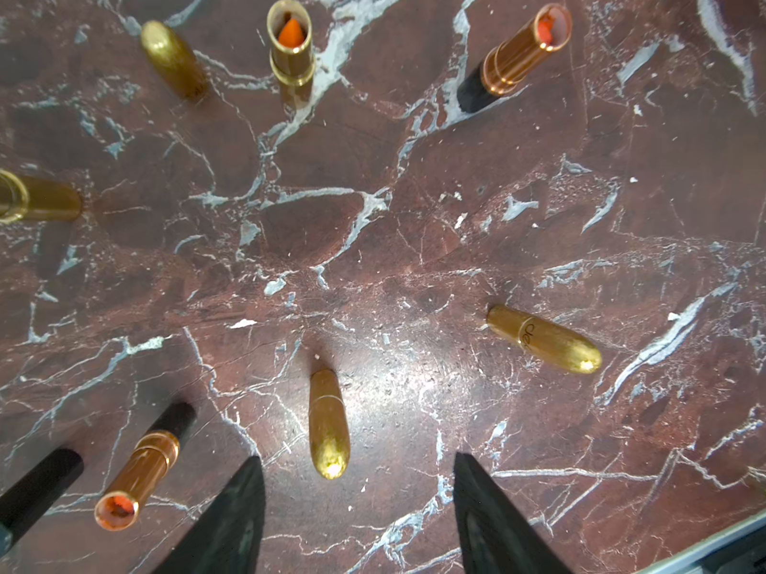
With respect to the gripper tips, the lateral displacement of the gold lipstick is 1.4 cm left.
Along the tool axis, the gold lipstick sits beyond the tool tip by 4.3 cm.
